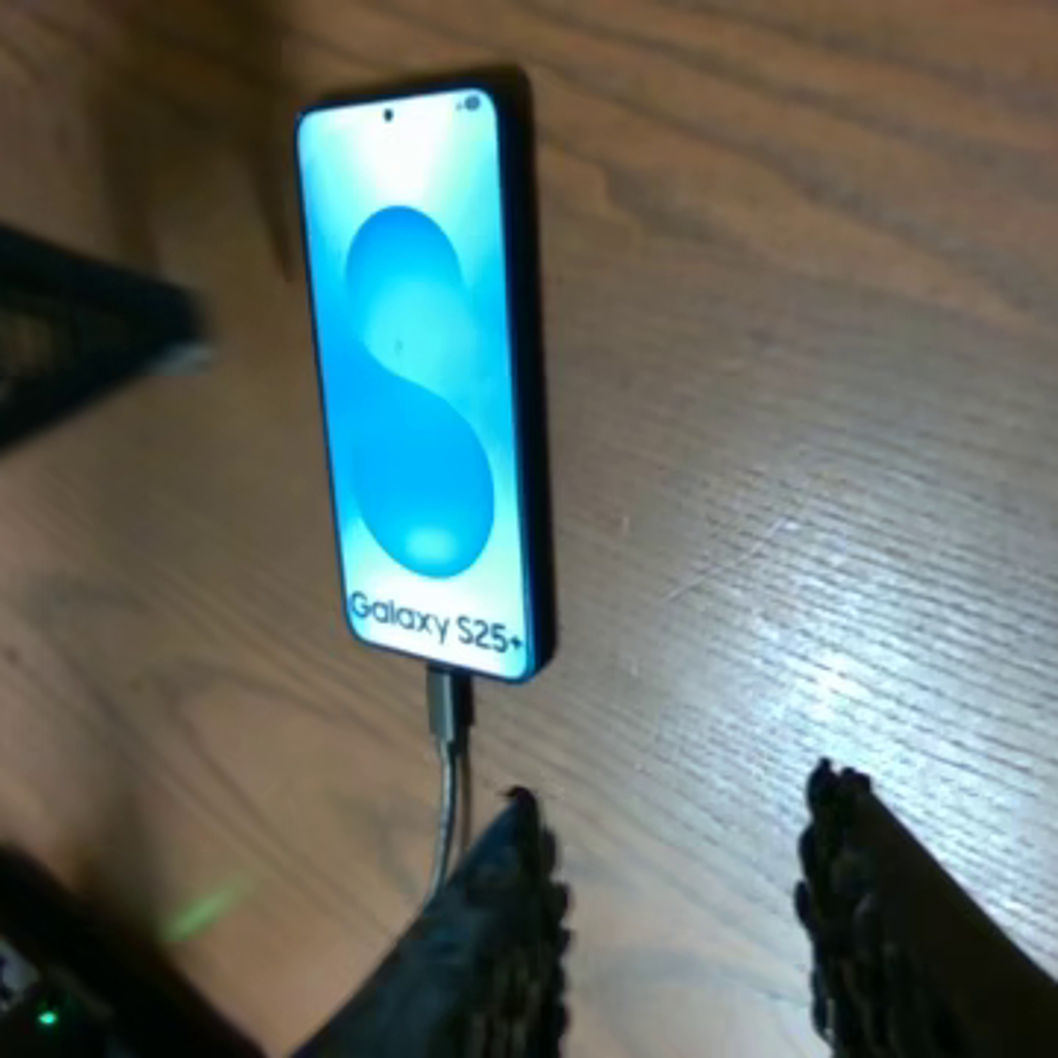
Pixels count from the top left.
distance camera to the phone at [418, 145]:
237 millimetres
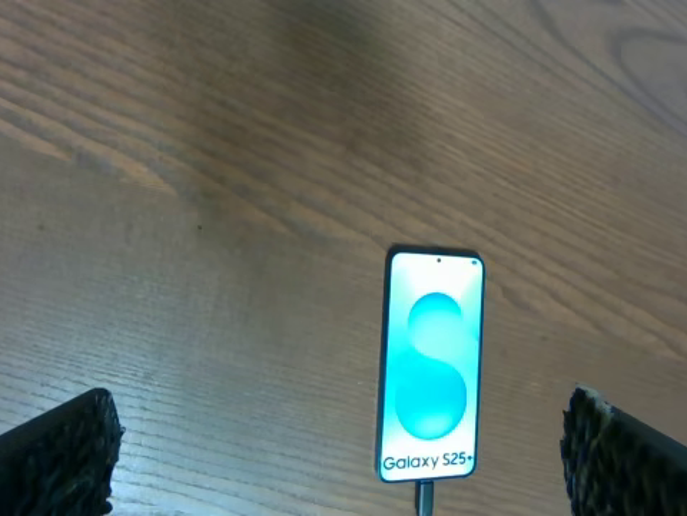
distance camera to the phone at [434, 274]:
324 millimetres
